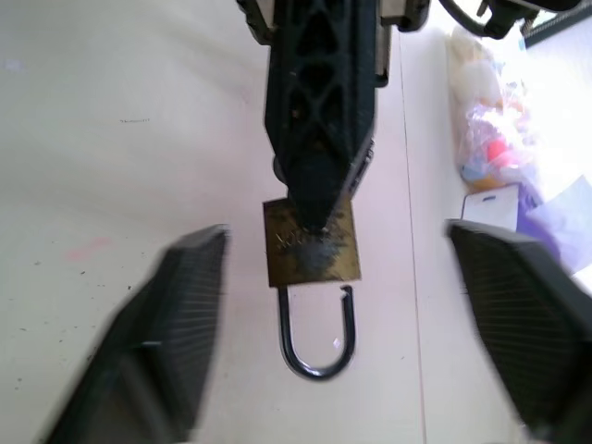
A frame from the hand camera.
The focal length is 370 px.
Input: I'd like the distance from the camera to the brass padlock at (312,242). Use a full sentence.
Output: The brass padlock at (312,242) has a depth from the camera of 10.0 cm.
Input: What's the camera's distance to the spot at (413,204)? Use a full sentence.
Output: The camera sees the spot at (413,204) at a depth of 36.8 cm.
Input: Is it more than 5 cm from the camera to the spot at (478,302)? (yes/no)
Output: Yes
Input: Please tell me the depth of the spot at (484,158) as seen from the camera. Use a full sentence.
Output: The z-distance from the camera to the spot at (484,158) is 39.9 cm.
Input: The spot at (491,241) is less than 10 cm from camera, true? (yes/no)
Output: Yes
